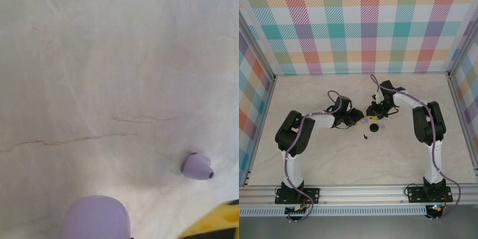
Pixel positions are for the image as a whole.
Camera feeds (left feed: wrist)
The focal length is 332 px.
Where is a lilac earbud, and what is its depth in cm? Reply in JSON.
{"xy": [196, 165], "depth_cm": 19.2}
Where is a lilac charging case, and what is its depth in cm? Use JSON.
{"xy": [93, 224], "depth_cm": 8.7}
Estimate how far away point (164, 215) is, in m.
0.185
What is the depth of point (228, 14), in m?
0.200
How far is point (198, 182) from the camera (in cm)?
21.3
